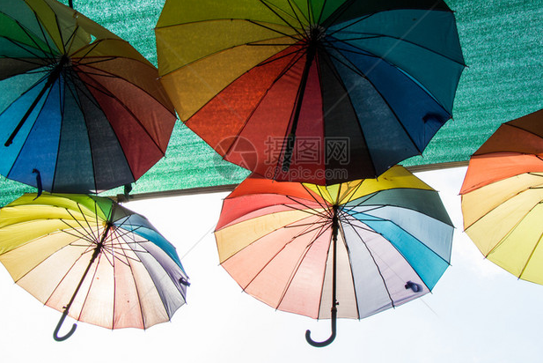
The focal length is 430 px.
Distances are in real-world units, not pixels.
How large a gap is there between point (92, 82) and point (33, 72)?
1.23 ft

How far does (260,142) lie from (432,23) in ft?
3.88

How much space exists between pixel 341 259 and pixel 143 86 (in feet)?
6.21

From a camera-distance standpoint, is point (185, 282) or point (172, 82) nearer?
point (172, 82)

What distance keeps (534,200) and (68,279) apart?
365cm

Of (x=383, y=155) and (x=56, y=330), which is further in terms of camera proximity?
(x=56, y=330)

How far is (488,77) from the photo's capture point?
3.10 metres

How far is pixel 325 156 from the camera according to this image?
7.87 ft

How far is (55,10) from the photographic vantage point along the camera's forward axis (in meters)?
2.30

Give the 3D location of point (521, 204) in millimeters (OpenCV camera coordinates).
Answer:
(1791, 166, 3021)

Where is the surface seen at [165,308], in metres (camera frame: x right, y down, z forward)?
(-0.84, 1.01, 3.47)

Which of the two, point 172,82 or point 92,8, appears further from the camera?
point 92,8

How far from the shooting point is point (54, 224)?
135 inches

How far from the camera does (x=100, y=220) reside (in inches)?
126

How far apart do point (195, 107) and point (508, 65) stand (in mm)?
2291

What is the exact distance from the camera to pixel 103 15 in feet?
9.94

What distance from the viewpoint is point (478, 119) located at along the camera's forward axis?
333 centimetres

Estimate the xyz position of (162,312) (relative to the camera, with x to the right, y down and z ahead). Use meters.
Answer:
(-0.87, 1.04, 3.47)

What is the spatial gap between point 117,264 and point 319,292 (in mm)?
1681

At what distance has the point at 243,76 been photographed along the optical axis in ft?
8.21

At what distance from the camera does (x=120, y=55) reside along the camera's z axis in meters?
2.49
